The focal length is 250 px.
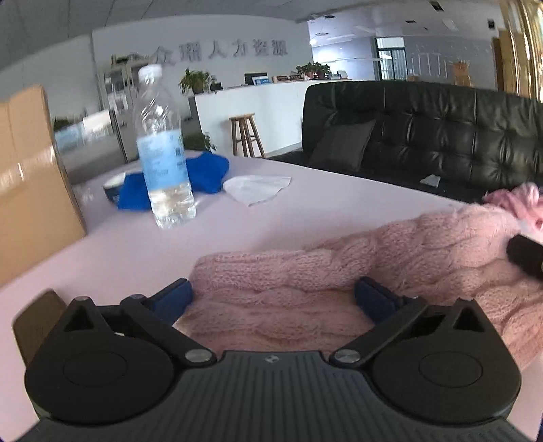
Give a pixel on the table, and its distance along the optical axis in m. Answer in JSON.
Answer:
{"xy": [272, 218], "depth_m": 0.321}

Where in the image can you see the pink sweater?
[373,272]

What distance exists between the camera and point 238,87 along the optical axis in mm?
2782

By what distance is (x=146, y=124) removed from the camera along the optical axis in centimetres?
27.7

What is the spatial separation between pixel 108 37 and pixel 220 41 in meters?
2.028

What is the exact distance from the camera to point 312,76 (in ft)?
11.573

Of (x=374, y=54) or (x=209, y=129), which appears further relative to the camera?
(x=374, y=54)

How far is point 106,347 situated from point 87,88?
426.2 centimetres

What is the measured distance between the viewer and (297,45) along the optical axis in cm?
475.1

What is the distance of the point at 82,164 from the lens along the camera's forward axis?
7.938 ft

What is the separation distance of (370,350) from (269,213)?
276mm

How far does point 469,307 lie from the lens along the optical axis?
0.073 metres

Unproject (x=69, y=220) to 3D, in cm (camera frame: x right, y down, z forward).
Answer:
(-33.4, -0.3, 32.0)

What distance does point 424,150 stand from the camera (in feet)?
3.914

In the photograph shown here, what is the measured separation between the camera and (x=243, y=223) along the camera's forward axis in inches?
12.58

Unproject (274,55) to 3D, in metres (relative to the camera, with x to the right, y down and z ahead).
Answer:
(0.032, -3.445, 4.469)

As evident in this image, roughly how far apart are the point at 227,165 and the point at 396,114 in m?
1.235

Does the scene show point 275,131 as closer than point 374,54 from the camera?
Yes

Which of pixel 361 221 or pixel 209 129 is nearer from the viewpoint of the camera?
pixel 361 221
